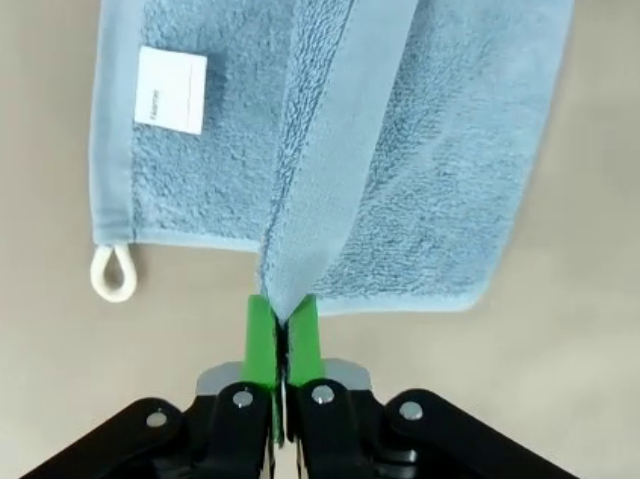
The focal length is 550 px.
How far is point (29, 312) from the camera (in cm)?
25.9
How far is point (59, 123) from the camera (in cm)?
22.7
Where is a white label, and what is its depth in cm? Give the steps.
Position in the image: (174, 89)
Endpoints: (167, 128), (174, 52)
Apparent size = √((174 - 167)² + (128 - 52)²) = 76 px
Real size ≈ 3.2 cm
Depth = focal length × real size / apparent size = 550 × 3.2 / 76 = 23.2 cm
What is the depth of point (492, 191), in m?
0.239
